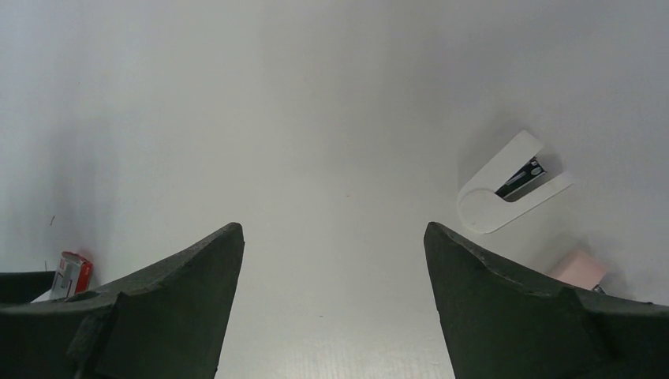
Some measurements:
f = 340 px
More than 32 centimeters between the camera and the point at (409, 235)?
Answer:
no
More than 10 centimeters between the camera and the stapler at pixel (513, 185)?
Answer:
yes
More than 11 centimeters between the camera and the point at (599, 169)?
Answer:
yes
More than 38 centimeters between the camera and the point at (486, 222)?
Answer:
no
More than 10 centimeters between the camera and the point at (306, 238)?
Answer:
yes
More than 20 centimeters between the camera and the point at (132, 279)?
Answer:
no
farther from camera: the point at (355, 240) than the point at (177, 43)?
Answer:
no
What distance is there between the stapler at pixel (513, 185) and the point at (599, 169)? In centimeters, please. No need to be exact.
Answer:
5 centimeters
